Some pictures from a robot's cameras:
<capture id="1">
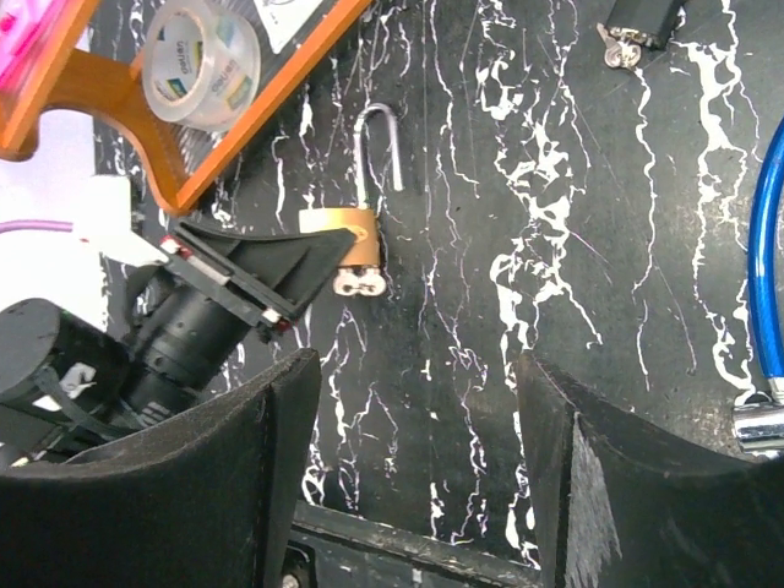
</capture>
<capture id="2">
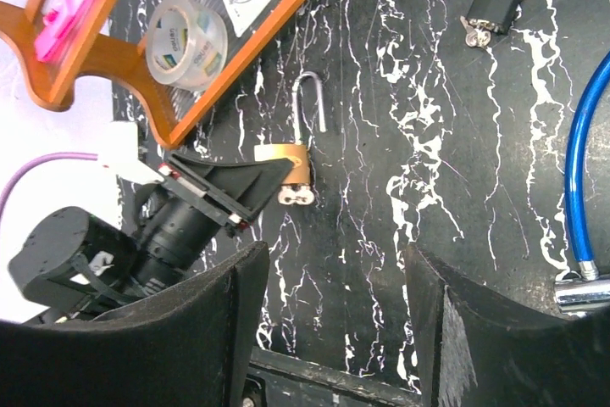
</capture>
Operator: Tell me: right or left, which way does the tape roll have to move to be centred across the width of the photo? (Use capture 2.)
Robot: right
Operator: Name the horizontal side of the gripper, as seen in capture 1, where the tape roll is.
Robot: left
